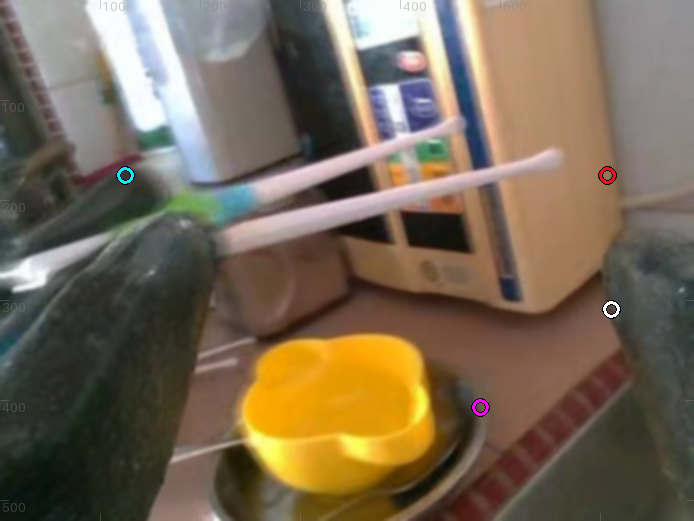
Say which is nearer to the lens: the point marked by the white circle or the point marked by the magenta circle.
the point marked by the white circle

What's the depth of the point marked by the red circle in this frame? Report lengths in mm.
approximately 472 mm

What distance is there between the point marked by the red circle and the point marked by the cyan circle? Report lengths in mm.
approximately 402 mm

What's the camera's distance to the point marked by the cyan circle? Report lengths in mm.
approximately 180 mm

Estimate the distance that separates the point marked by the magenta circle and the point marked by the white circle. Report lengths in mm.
approximately 265 mm

